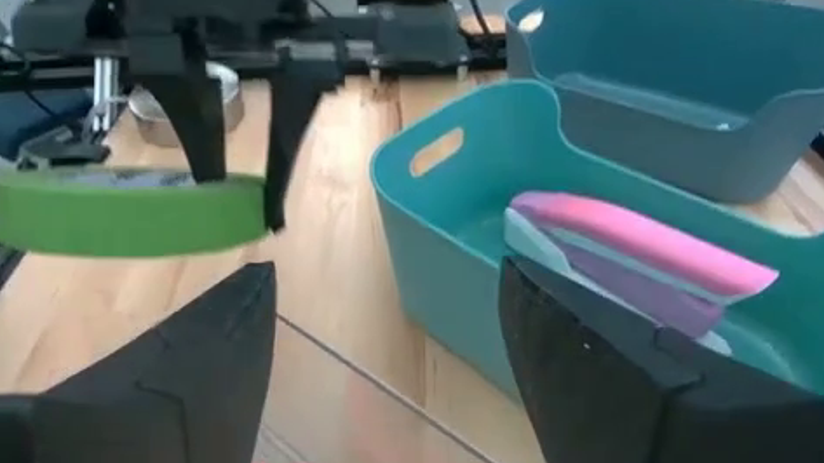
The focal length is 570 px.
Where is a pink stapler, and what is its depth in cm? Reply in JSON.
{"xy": [652, 267], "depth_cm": 34.9}
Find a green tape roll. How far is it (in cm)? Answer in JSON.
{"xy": [84, 211], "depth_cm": 21.3}
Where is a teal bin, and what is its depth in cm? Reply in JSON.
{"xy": [702, 77], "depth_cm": 57.7}
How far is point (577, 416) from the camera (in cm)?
7.8
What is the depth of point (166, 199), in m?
0.217
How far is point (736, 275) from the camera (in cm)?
31.3
